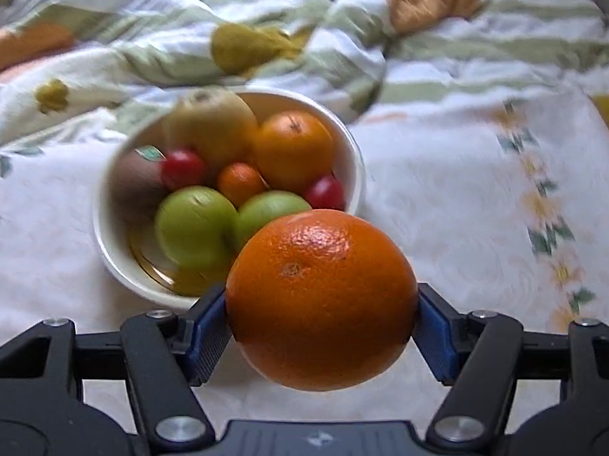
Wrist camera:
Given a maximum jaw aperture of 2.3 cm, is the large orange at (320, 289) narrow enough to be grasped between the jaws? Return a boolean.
false
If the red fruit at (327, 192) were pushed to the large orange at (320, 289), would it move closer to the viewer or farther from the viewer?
closer
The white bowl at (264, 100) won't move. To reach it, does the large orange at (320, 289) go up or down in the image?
up
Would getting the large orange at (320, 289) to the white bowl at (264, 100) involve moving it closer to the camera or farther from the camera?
farther
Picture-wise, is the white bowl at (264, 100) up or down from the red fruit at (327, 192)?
up
